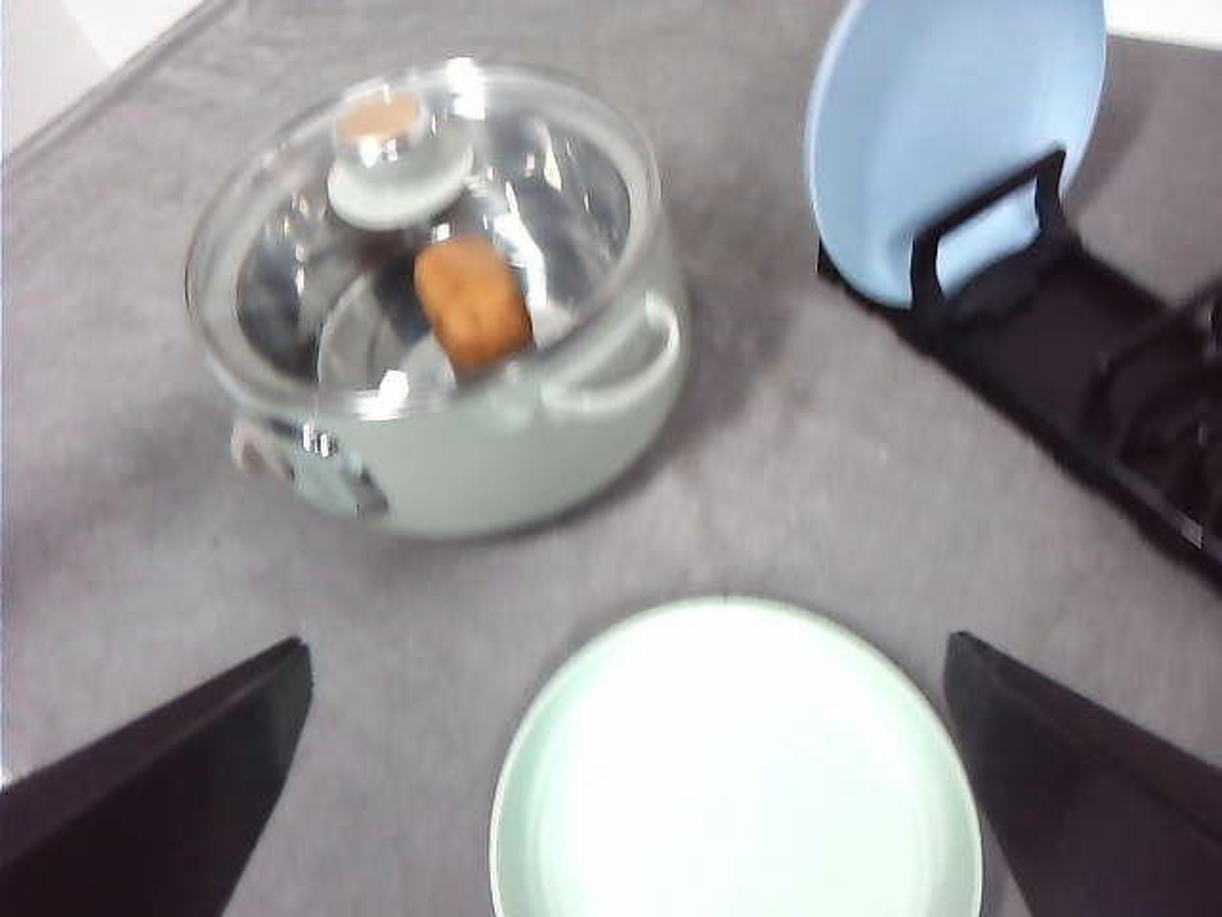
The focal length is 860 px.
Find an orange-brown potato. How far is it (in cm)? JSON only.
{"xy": [468, 291], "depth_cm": 45.2}
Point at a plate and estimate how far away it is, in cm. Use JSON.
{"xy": [940, 96], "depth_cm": 46.7}
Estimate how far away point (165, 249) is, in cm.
66.4
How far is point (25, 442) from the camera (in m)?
0.575
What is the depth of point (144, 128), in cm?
75.9
